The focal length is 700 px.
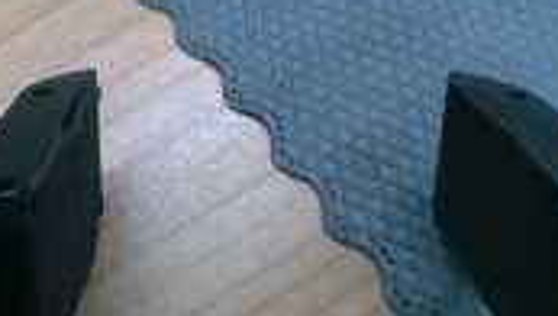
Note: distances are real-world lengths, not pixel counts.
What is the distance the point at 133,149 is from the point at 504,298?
58 millimetres

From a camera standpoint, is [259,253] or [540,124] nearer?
[540,124]

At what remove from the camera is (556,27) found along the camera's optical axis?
0.130 m

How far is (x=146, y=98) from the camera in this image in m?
0.115

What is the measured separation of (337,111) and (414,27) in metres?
0.023

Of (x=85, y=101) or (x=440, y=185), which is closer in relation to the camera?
(x=85, y=101)

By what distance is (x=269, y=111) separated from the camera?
0.116 meters

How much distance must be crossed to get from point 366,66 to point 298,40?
0.013 m

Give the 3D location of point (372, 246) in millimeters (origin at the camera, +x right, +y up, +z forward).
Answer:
(14, -13, 108)

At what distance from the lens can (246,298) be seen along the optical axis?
0.338ft

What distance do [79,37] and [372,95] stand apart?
52mm

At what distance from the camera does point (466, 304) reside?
4.17 inches

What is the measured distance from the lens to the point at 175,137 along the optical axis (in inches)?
4.44

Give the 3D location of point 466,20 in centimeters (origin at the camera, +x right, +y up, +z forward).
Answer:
(3.3, 2.5, 12.8)

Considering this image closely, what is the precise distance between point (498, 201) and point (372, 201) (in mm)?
31

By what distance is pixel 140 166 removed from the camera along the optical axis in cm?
11.0

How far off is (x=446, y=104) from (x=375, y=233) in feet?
0.083

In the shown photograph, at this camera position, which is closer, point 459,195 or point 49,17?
point 459,195

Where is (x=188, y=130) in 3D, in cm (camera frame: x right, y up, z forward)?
(-1.5, 0.5, 11.3)

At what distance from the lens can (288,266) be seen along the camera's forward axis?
10.6 cm

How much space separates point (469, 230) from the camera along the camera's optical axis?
0.090 m
